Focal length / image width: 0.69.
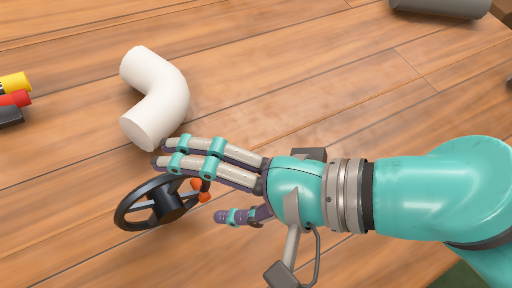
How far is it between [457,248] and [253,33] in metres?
0.579

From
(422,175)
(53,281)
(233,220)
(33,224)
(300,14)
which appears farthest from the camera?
(300,14)

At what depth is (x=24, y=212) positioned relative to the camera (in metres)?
0.459

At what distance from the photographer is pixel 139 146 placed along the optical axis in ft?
1.752

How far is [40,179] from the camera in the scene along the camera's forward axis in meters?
0.486

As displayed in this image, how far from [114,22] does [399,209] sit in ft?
2.065

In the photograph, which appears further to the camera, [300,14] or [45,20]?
[300,14]

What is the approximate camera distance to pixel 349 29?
77.8 centimetres

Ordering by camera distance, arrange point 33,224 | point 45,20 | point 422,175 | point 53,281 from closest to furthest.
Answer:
1. point 422,175
2. point 53,281
3. point 33,224
4. point 45,20

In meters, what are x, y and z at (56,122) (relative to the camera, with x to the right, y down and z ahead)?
(-0.302, -0.033, 0.538)

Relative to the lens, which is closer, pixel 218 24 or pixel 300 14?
pixel 218 24

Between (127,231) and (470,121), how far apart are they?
63.9 cm

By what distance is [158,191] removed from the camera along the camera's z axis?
0.411 metres

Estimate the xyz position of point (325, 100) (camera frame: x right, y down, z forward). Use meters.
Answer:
(0.127, -0.080, 0.651)

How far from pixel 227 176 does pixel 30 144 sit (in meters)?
0.383

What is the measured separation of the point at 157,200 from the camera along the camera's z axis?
0.408m

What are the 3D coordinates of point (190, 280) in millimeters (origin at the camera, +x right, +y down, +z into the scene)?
(-82, 172, 447)

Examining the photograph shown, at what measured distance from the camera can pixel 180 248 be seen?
0.466 meters

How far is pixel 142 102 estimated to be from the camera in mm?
509

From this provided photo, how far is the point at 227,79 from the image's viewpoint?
0.641 m

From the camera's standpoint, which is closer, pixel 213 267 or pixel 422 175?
pixel 422 175

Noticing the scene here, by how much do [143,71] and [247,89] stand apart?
0.599 ft

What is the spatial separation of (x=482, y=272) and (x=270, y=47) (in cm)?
56.5
